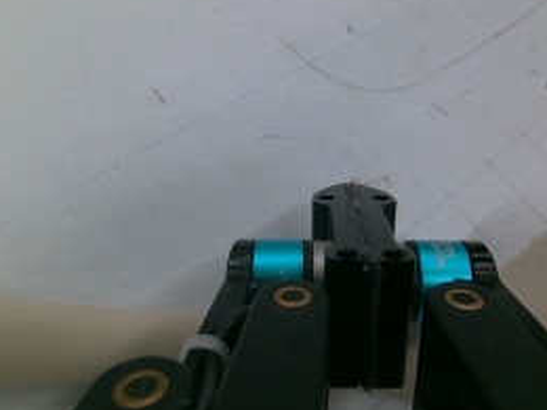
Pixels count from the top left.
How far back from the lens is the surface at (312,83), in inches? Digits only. 5.2
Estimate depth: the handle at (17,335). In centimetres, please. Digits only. 9.0
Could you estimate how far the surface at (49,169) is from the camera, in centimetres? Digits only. 11.0
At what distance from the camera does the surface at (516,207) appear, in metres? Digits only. 0.123
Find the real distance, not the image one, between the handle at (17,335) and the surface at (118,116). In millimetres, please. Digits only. 56
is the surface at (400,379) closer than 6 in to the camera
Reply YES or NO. YES
